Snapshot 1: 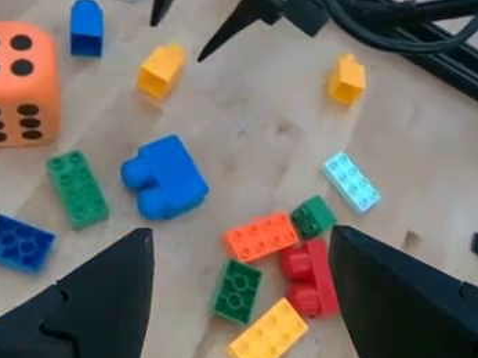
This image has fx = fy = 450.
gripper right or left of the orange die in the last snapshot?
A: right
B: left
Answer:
A
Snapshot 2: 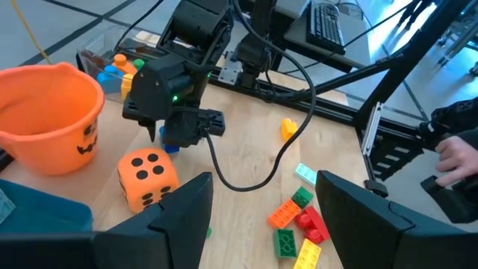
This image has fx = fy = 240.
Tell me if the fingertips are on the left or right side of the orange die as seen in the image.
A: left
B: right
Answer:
B
